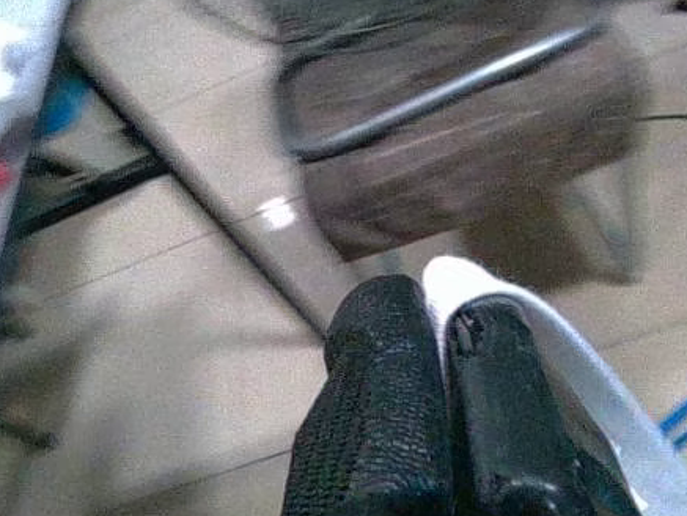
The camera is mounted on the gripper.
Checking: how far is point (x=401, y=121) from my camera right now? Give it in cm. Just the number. 73.1
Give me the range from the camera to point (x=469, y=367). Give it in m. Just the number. 0.068
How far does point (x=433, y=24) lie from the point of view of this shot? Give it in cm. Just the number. 83.8
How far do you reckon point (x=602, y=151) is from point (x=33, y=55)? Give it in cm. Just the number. 58.7
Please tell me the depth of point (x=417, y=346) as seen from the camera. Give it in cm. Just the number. 7.3
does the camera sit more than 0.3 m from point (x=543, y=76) Yes.
